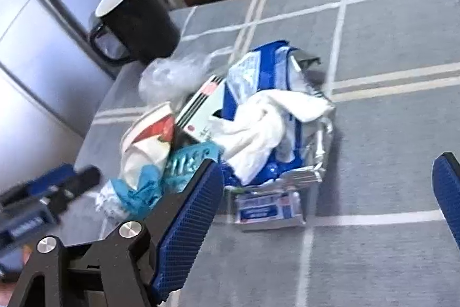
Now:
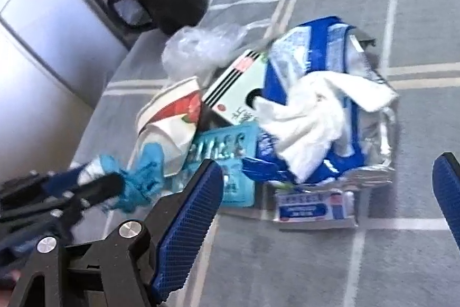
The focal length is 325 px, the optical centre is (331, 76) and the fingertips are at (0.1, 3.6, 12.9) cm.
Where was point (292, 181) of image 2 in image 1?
[239, 184]
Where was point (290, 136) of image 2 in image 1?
[235, 146]
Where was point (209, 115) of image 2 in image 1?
[182, 136]
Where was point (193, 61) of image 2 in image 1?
[165, 89]
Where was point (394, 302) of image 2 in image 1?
[341, 291]
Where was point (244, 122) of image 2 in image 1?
[209, 140]
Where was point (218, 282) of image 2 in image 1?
[194, 280]
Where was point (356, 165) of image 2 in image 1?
[292, 168]
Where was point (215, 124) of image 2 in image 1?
[187, 142]
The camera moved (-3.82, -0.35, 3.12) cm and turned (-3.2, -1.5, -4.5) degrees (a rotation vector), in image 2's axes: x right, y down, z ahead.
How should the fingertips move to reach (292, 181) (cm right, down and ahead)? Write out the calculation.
In image 1: (239, 184)
Lens distortion: too large to triangulate
Depth ≈ 17.6 cm
Right of the camera ≈ -2.2 cm
Down from the camera ≈ 6.0 cm
From the fingertips = (right, down, depth) − fingertips = (-2.2, 6.0, 17.6) − (0.1, 3.6, 12.9) = (-2.3, 2.4, 4.7) cm
Is that point where the fingertips would close? no
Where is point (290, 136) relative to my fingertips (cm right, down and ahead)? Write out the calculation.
In image 1: (235, 146)
Lens distortion: too large to triangulate
Depth ≈ 17.8 cm
Right of the camera = (x − centre x) × depth / focal length = (290 − 331) × 17.8 / 325 = -2.2 cm
Down from the camera = (y − centre y) × depth / focal length = (136 − 76) × 17.8 / 325 = 3.3 cm
From the fingertips = (right, down, depth) − fingertips = (-2.2, 3.3, 17.8) − (0.1, 3.6, 12.9) = (-2.3, -0.3, 4.9) cm
Is that point where the fingertips would close? no
